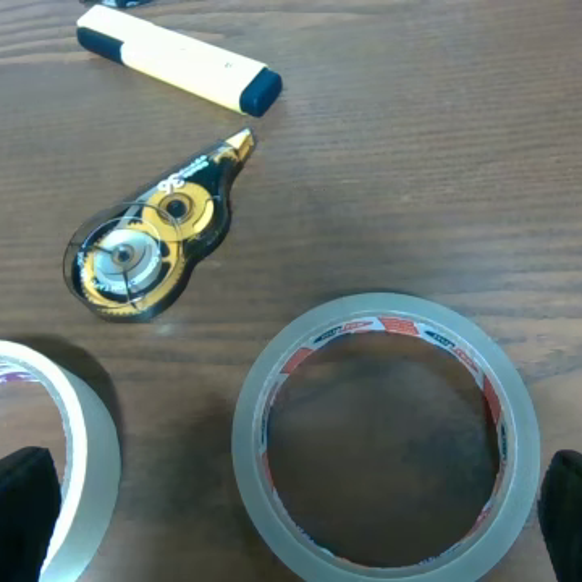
Question: Sideways and up-down adjustment to point the claw at the yellow marker at [210, 71]?
Answer: Left by 39 mm; up by 57 mm.

Question: what's the forward distance to the white tape roll at [375, 312] from the fingertips along the gripper's axis
Answer: Approximately 88 mm.

Question: Left/right offset of the white tape roll at [375, 312] with respect to the end effector?
Answer: Right by 28 mm.

